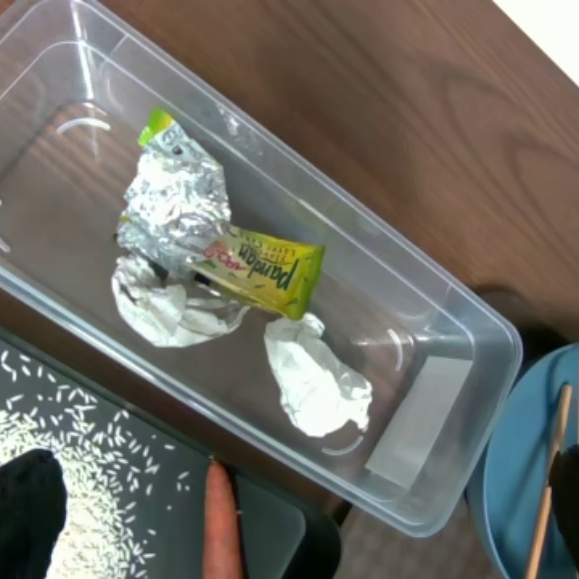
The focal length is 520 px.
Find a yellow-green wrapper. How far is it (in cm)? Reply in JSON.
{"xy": [262, 266], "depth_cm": 32.2}
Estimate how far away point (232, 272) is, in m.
0.313
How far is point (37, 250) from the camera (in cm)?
31.6
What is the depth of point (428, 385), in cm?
36.2
